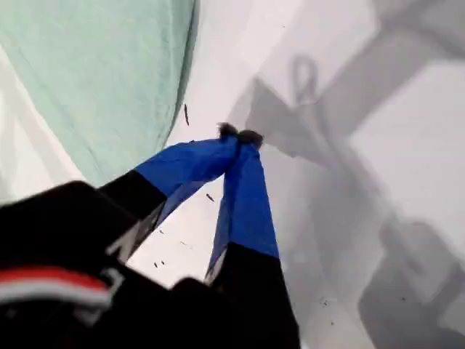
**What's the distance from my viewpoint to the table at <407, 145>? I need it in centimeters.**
Somewhere near 12.0 cm.

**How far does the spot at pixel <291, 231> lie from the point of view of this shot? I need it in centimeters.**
Somewhere near 16.3 cm.

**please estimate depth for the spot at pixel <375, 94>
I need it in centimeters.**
The spot at pixel <375, 94> sits about 12.1 cm away.

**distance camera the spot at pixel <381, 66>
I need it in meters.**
Estimated at 0.117 m.

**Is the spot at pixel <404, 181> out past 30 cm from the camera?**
No

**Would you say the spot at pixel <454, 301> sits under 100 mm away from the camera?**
No

